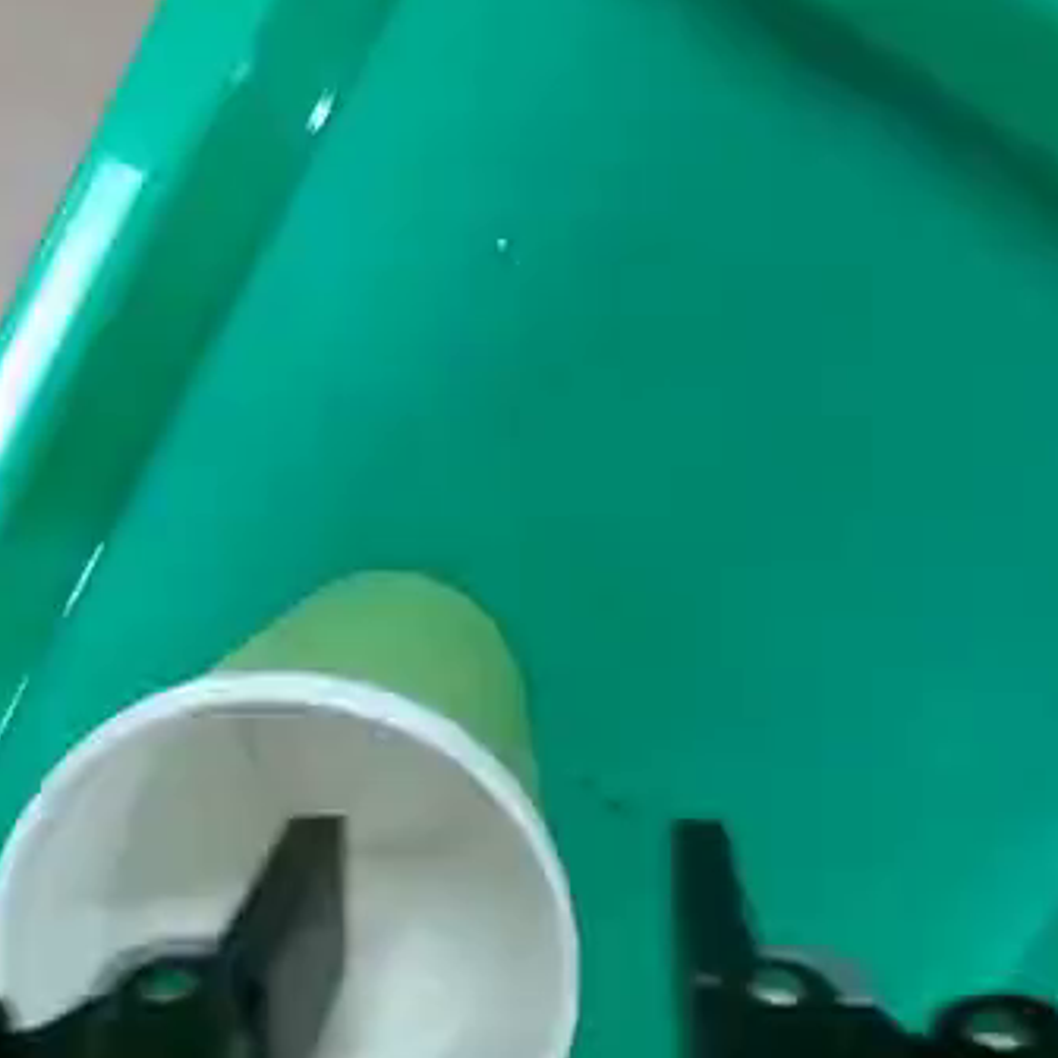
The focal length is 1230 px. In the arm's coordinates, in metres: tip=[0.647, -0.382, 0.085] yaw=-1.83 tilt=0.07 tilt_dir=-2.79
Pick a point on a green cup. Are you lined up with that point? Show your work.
Green cup: pixel (439, 971)
Spot straight below the gripper: (510, 879)
Offset right in the picture: about -0.011 m
Offset up in the picture: about -0.018 m
Picture right, in the arm's axes = (cos(yaw), sin(yaw)) = (cos(-1.83), sin(-1.83)) = (-0.256, -0.967)
Picture up, in the arm's axes = (-sin(yaw), cos(yaw)) = (0.967, -0.256)
Move = offset right * picture right + offset up * picture up = -0.011 * (-0.256, -0.967) + (-0.018) * (0.967, -0.256) = (-0.015, 0.015) m
Goal = tip + move = (0.647, -0.382) + (-0.015, 0.015) = (0.632, -0.367) m
Distance to move = sqrt((-0.015)^2 + 0.015^2) = 0.021 m
Lined up (within 0.02 m)? 0.021 >= 0.02, so no
